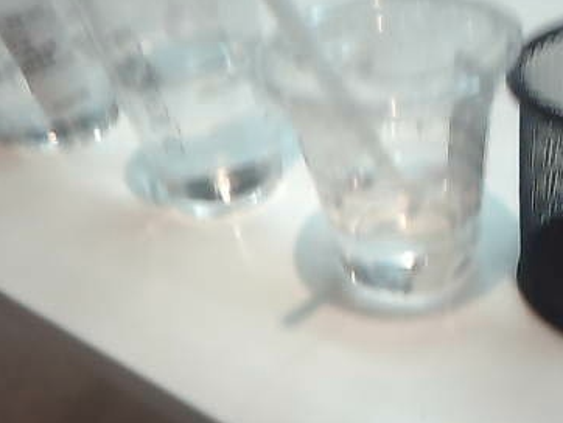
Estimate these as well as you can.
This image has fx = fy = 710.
(1) does the small coffee cup at column 397, row 137 sit further than 400 millimetres away from the lens
(A) Yes
(B) No
Solution: (B) No
(2) What distance separates point column 411, row 391 from the camera?
(A) 253 millimetres
(B) 124 millimetres
Solution: (A) 253 millimetres
(3) For this image, determine the depth of point column 420, row 151.
(A) 233 millimetres
(B) 108 millimetres
Solution: (A) 233 millimetres
